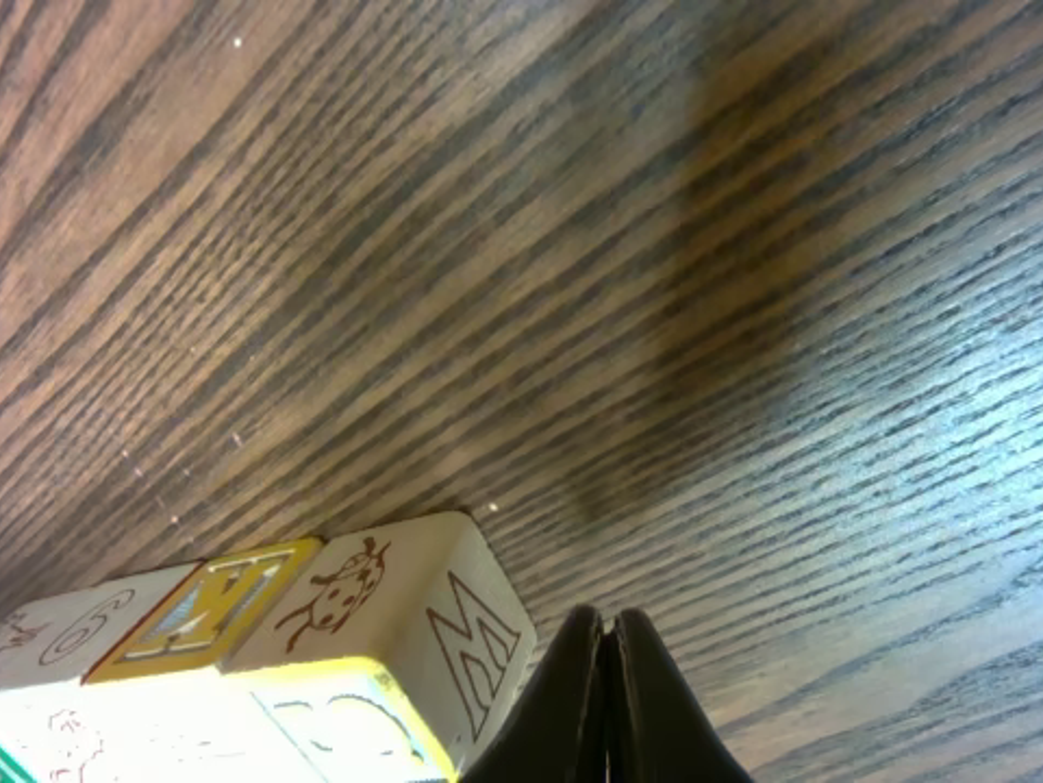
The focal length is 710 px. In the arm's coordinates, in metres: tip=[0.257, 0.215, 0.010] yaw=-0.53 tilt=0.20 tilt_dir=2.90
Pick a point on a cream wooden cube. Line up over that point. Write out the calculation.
Cream wooden cube: at (381, 662)
Going straight down, the gripper lands at: (627, 554)
Gap right in the picture ≈ -0.027 m
Gap up in the picture ≈ 0.003 m
Picture right, in the arm's axes = (cos(yaw), sin(yaw)) = (cos(-0.53), sin(-0.53)) = (0.863, -0.506)
Picture up, in the arm's axes = (-sin(yaw), cos(yaw)) = (0.506, 0.863)
Move = gap right × picture right + gap up × picture up = -0.027 × (0.863, -0.506) + 0.003 × (0.506, 0.863) = (-0.022, 0.016) m
New position = tip + move = (0.257, 0.215) + (-0.022, 0.016) = (0.235, 0.231) m
Distance to move = √((-0.022)² + 0.016²) = 0.027 m
Lined up already (within 0.02 m)? 0.027 ≥ 0.02, so no
